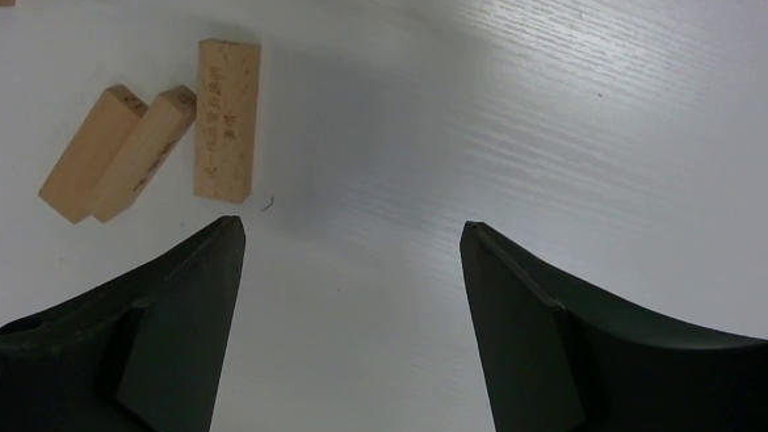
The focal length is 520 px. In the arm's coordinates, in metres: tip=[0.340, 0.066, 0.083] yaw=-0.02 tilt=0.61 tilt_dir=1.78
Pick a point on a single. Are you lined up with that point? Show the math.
Single: at (227, 118)
Where the gripper would land if it went straight down: (383, 152)
Gap right in the image ≈ -0.070 m
Gap up in the image ≈ 0.018 m
Image right, in the arm's axes = (cos(yaw), sin(yaw)) = (cos(-0.02), sin(-0.02)) = (1.000, -0.020)
Image up, in the arm's axes = (-sin(yaw), cos(yaw)) = (0.020, 1.000)
Move = gap right * image right + gap up * image up = -0.070 * (1.000, -0.020) + 0.018 * (0.020, 1.000) = (-0.070, 0.019) m
New position = tip + move = (0.340, 0.066) + (-0.070, 0.019) = (0.270, 0.085) m
Distance to move = sqrt((-0.070)^2 + 0.019^2) = 0.073 m
Lined up (within 0.02 m)? 0.073 >= 0.02, so no
